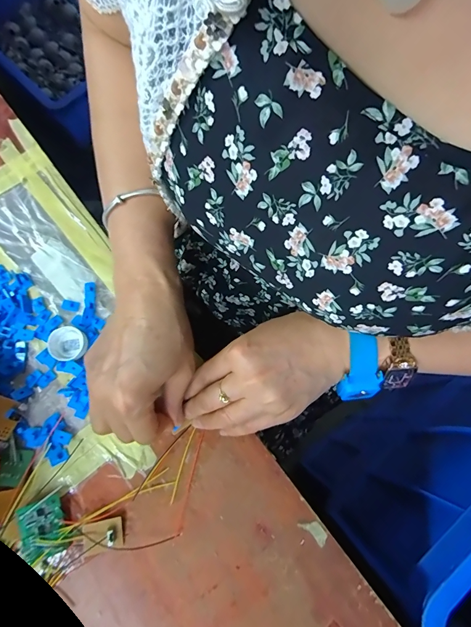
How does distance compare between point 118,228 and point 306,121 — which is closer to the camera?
point 306,121

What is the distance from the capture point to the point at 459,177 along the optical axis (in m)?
0.133

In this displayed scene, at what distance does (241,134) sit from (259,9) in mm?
43

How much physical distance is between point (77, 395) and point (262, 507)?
18.7cm

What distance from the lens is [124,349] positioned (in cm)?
24.1

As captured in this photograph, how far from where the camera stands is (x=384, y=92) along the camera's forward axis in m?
0.129

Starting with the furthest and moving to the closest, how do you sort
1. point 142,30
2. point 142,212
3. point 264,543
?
1. point 264,543
2. point 142,212
3. point 142,30

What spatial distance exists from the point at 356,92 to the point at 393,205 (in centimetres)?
4.6

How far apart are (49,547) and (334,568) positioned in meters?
0.230

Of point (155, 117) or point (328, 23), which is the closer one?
point (328, 23)

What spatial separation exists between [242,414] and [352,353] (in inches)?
3.67

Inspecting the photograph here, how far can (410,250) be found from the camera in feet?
0.509

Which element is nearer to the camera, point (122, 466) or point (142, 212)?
point (142, 212)

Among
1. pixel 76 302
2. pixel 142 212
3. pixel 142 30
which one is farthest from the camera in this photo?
pixel 76 302

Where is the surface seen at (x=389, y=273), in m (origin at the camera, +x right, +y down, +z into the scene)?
(0.072, -0.019, 0.165)

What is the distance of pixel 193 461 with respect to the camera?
0.988 ft

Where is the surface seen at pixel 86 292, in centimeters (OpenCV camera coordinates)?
(-14.1, -2.0, 33.2)

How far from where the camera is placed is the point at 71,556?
283 millimetres

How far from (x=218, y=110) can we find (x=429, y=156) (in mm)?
91

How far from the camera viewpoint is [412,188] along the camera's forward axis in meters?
0.142

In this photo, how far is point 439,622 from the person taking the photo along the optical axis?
0.289 meters

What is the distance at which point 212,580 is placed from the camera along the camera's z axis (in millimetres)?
284

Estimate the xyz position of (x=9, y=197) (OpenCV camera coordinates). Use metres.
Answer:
(-0.234, -0.120, 0.362)
